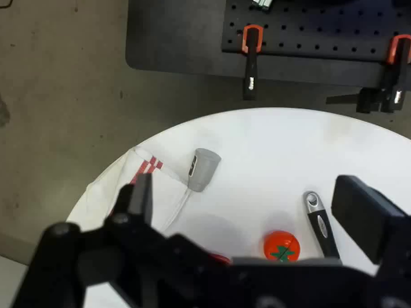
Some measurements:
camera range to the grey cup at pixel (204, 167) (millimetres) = 583
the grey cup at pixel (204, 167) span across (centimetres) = 4.3
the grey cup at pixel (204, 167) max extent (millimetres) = 78
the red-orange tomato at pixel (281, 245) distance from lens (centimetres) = 55.9
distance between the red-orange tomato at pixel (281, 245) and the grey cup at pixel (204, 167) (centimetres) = 18.4
